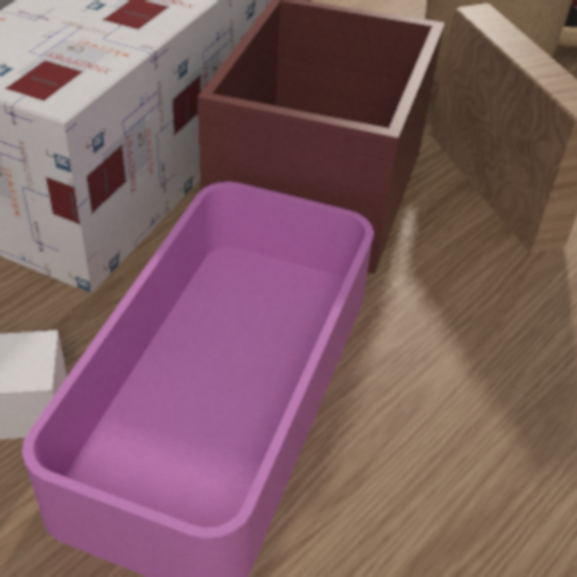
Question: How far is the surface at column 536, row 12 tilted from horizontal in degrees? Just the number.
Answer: 89

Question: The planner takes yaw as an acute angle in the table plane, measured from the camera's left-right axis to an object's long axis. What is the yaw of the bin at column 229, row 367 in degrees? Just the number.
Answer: 71

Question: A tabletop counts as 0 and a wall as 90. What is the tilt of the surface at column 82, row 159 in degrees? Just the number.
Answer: 90

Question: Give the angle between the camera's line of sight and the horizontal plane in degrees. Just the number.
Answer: 44

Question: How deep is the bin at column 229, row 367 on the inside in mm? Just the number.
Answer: 31

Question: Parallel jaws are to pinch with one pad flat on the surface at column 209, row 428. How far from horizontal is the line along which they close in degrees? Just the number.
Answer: 90

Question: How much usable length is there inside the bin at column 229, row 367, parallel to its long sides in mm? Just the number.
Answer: 139

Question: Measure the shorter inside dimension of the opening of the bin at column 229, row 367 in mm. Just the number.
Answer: 63

